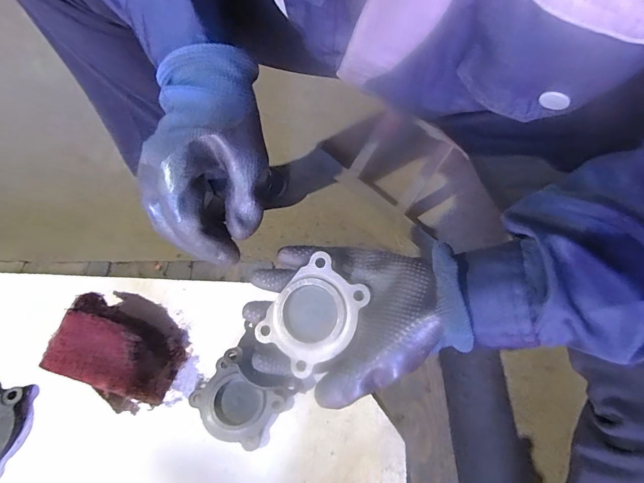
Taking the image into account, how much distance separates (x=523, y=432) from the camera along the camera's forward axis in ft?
1.573

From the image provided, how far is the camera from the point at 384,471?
1.163ft

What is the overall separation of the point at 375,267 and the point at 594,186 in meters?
0.161

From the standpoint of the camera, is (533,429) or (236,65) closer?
(236,65)

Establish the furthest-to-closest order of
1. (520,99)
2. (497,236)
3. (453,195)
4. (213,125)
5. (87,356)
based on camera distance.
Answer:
(453,195) → (497,236) → (87,356) → (213,125) → (520,99)

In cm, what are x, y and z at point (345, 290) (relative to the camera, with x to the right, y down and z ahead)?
(1.9, 3.7, 27.7)

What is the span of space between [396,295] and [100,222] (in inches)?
22.15

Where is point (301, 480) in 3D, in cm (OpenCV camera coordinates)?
(-1.8, 22.9, 35.2)

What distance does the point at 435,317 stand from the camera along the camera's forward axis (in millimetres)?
232

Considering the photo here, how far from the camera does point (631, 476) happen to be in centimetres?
24.2

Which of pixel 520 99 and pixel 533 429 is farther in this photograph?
pixel 533 429

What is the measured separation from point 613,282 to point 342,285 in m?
0.171

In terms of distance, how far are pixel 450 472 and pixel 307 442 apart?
145 millimetres

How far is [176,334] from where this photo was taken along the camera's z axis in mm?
414

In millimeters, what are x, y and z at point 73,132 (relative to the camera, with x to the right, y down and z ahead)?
(-468, -205, 723)

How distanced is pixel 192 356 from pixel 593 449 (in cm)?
37.2

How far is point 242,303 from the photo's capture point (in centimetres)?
42.8

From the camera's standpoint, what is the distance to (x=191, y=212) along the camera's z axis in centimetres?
24.0

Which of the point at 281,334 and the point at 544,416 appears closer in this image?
the point at 281,334

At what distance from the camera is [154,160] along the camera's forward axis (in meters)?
0.238

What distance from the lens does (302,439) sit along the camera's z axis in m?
0.369

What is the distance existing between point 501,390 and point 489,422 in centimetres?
5.0

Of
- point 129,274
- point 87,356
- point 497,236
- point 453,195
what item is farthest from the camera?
point 453,195
